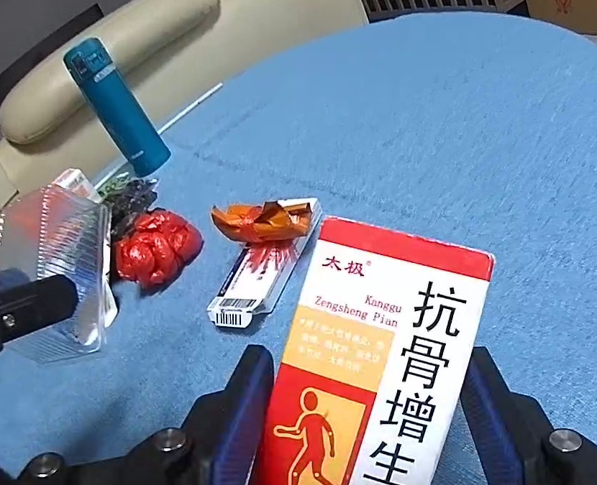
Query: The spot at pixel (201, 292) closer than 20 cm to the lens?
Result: No.
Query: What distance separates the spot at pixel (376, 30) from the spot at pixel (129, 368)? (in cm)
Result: 64.4 cm.
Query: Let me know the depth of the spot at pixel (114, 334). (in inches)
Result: 14.6 in.
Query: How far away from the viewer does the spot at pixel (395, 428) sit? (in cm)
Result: 9.6 cm.
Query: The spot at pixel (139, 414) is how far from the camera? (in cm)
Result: 28.4 cm.
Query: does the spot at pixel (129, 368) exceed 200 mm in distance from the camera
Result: Yes.
